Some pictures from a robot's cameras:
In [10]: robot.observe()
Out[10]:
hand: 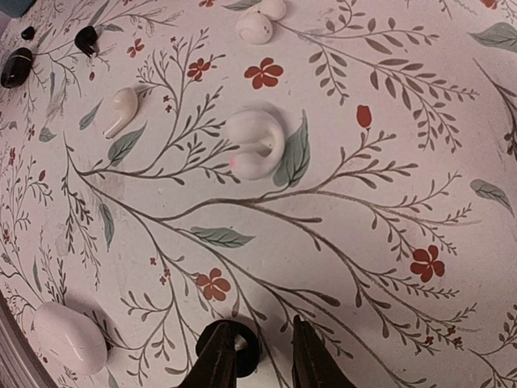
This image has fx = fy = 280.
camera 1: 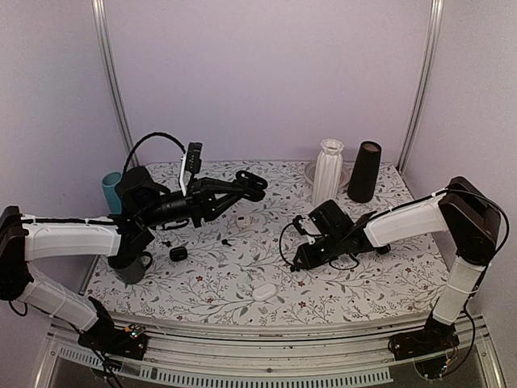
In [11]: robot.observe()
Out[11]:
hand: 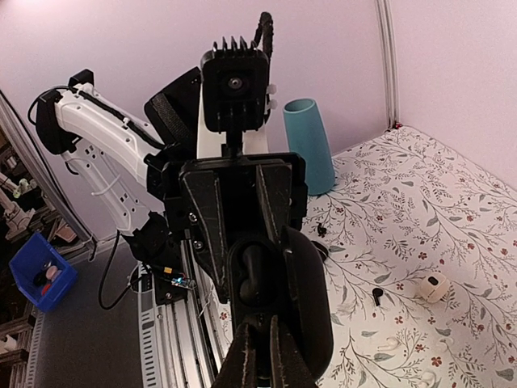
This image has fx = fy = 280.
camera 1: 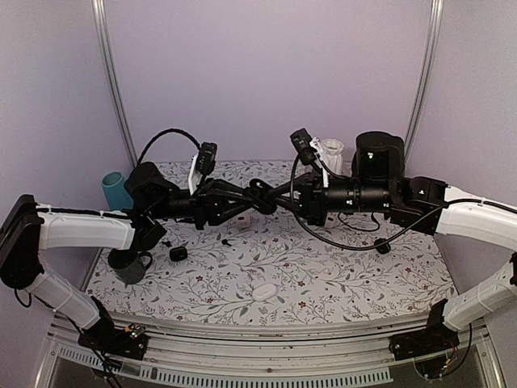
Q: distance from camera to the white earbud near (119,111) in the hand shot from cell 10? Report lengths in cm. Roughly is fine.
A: It's 13 centimeters away.
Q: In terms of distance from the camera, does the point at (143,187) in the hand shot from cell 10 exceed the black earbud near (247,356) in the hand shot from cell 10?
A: yes
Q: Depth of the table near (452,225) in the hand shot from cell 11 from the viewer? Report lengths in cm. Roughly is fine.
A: Approximately 46 centimeters.
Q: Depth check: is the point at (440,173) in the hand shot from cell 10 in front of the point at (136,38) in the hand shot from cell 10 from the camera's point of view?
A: yes
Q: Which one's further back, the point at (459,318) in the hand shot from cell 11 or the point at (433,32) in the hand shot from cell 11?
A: The point at (433,32) in the hand shot from cell 11 is the farther one.
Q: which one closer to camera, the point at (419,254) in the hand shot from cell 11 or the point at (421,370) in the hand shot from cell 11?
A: the point at (421,370) in the hand shot from cell 11
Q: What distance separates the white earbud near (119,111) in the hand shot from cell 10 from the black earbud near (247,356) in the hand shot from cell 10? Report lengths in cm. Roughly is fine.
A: Estimated: 14 centimeters.
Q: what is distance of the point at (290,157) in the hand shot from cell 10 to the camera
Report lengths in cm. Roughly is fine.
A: The camera is 11 centimeters from the point at (290,157) in the hand shot from cell 10.
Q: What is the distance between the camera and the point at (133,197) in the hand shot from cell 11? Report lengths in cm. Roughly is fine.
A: About 46 centimeters.
